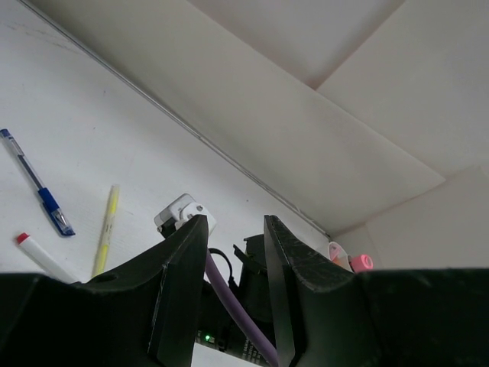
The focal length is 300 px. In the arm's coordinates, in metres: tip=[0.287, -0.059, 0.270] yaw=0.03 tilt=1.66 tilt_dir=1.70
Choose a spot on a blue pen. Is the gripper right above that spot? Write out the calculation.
Blue pen: pixel (50, 204)
Spot straight below the gripper: (24, 348)
Error right in the picture ≈ -0.049 m (measured in the arm's xy plane; from this camera angle, the point appears right of the landing spot)
Error up in the picture ≈ 0.142 m
Picture right, in the arm's axes = (cos(yaw), sin(yaw)) = (cos(0.03), sin(0.03)) = (1.000, 0.030)
Picture up, in the arm's axes = (-sin(yaw), cos(yaw)) = (-0.030, 1.000)
Move = error right · picture right + error up · picture up = -0.049 · (1.000, 0.030) + 0.142 · (-0.030, 1.000) = (-0.053, 0.141) m
Goal = tip + move = (0.287, -0.059) + (-0.053, 0.141) = (0.234, 0.082) m
Length of the move = √((-0.053)² + 0.141²) = 0.151 m
Lined up (within 0.02 m)? 0.151 ≥ 0.02, so no
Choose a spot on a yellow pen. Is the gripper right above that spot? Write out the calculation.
Yellow pen: pixel (101, 259)
Spot straight below the gripper: (24, 348)
Error right in the picture ≈ 0.032 m
Error up in the picture ≈ 0.109 m
Picture right, in the arm's axes = (cos(yaw), sin(yaw)) = (cos(0.03), sin(0.03)) = (1.000, 0.030)
Picture up, in the arm's axes = (-sin(yaw), cos(yaw)) = (-0.030, 1.000)
Move = error right · picture right + error up · picture up = 0.032 · (1.000, 0.030) + 0.109 · (-0.030, 1.000) = (0.029, 0.110) m
Goal = tip + move = (0.287, -0.059) + (0.029, 0.110) = (0.316, 0.051) m
Length of the move = √(0.029² + 0.110²) = 0.114 m
Lined up (within 0.02 m)? 0.114 ≥ 0.02, so no
